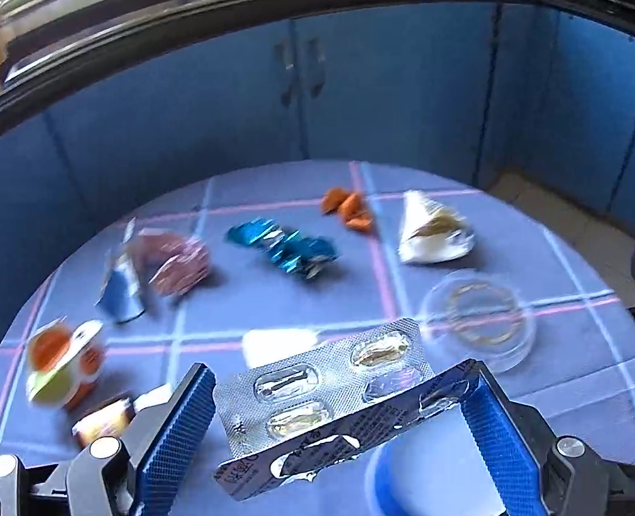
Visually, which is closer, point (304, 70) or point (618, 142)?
point (304, 70)

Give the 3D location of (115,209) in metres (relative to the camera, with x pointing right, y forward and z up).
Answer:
(-0.272, 0.471, 0.067)

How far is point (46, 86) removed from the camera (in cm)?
33.0

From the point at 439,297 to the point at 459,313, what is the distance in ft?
0.066

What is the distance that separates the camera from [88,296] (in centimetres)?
31.3

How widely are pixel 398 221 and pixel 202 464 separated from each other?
258 millimetres

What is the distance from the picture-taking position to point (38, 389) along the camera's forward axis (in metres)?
0.209

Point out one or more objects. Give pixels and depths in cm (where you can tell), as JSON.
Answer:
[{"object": "blue cup", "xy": [434, 492], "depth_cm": 14.4}, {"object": "brown bottle", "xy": [107, 421], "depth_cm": 18.3}, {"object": "silver pill blister pack", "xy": [332, 405], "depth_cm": 11.4}, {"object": "blue foil wrapper", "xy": [289, 246], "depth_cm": 30.3}, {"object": "orange cup", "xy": [63, 366], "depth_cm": 22.2}, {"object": "clear lid", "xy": [476, 310]}]

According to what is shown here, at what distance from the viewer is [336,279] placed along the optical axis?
0.305 m

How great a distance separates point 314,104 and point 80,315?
0.490 meters

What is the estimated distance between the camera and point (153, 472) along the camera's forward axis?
0.227 feet

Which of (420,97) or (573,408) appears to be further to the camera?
(420,97)

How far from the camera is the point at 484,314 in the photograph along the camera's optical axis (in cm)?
26.6

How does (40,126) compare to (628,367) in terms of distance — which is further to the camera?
(40,126)

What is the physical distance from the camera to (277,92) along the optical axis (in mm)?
560

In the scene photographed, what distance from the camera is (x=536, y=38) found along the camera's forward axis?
41.90 inches

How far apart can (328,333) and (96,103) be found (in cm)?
37.9

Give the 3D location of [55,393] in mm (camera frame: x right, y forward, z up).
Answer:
(-186, 217, -92)
